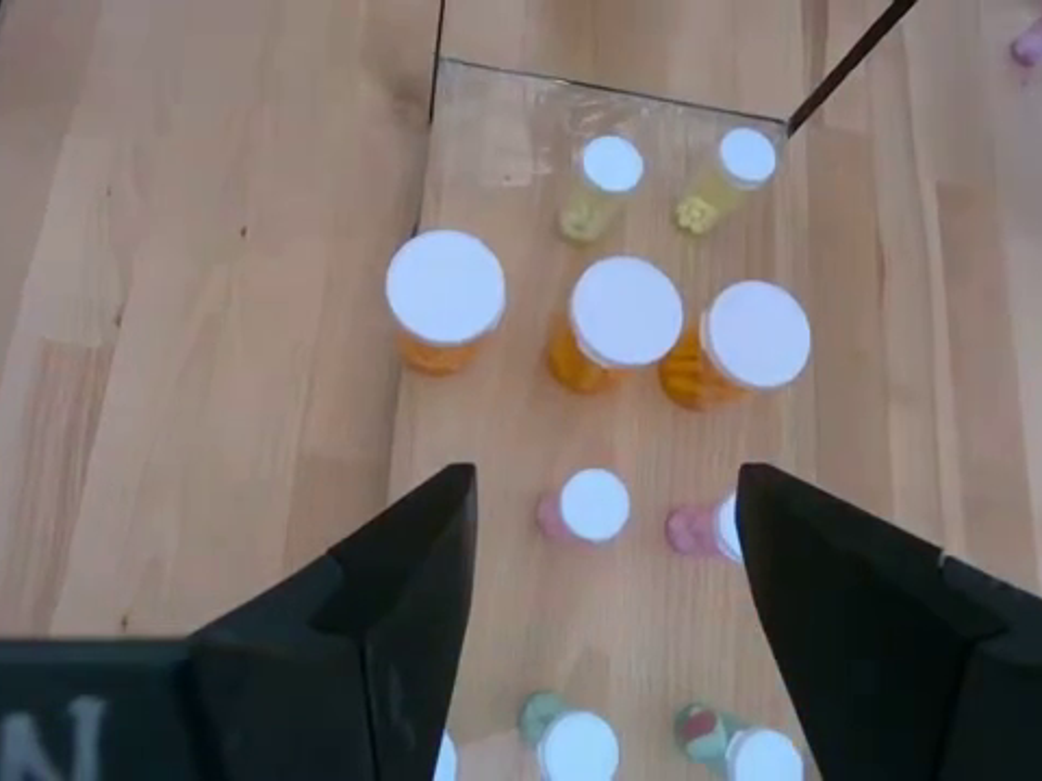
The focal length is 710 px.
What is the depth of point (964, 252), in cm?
45.6
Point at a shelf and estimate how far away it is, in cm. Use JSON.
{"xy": [487, 98], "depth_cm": 36.7}
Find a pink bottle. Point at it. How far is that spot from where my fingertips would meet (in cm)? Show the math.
Where the fingertips would meet: pixel (597, 510), depth ~ 10.9 cm
Pink bottle: pixel (593, 506), depth ~ 26.3 cm
Forward = object depth - fingertip depth = 26.3 - 10.9 = 15.4 cm
Right of the fingertips ~ 1.3 cm
Down from the fingertips ~ 2.5 cm
Total distance = sqrt(forward**2 + right**2 + down**2) = sqrt(15.4**2 + 1.3**2 + 2.5**2) = 15.7 cm
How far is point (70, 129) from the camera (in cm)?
36.8
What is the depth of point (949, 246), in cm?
45.5
